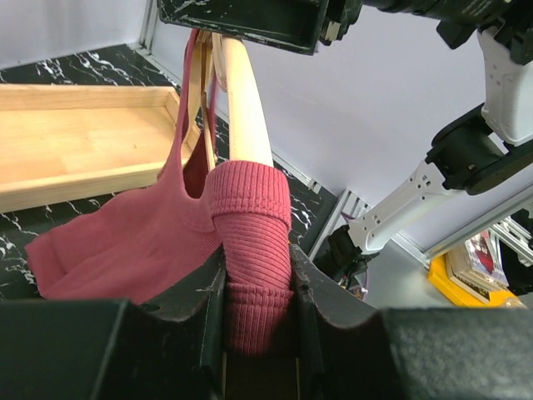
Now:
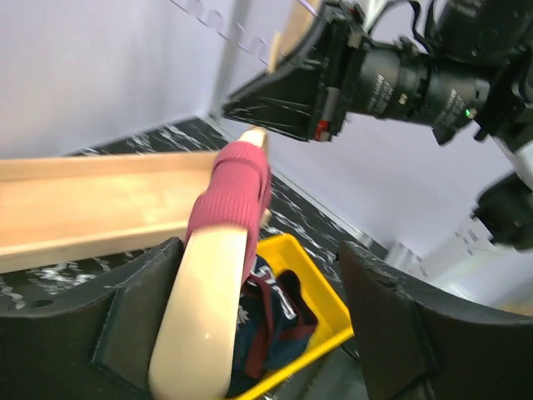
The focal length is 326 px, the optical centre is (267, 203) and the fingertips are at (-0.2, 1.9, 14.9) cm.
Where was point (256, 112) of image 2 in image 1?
[217, 5]
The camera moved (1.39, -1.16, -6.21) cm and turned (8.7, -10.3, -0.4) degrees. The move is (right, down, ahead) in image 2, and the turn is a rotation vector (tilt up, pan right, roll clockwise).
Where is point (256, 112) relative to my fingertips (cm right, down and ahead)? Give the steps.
Match in image 1: (217, 5)
Lens distortion: small
Without the rotation = (217, 5) rotated by (-8.7, 10.3, 0.4) degrees = (279, 69)
Parallax in y = 69 − 112 = -43 px
Pixels from centre = 69 − 203 = -134 px
Depth = (focal length × move down − pixels from centre × move ahead) ÷ parallax = (326 × (-1.16) − (-134) × (-6.21)) ÷ (-43) = (-378.16 − 832.14) ÷ (-43) = -1210.3 ÷ (-43) = 28.1 cm
Right of the camera = (x − centre x) × depth ÷ focal length = (256 − 267) × 28.1 ÷ 326 = -0.9 cm
Down from the camera = (y − centre y) × depth ÷ focal length = (112 − 203) × 28.1 ÷ 326 = -7.8 cm
Offset = (right, down, depth) − fingertips = (-0.9, -7.8, 28.1) − (-0.2, 1.9, 14.9) = (-0.7, -9.7, 13.2) cm
Is that point where the fingertips would close? no
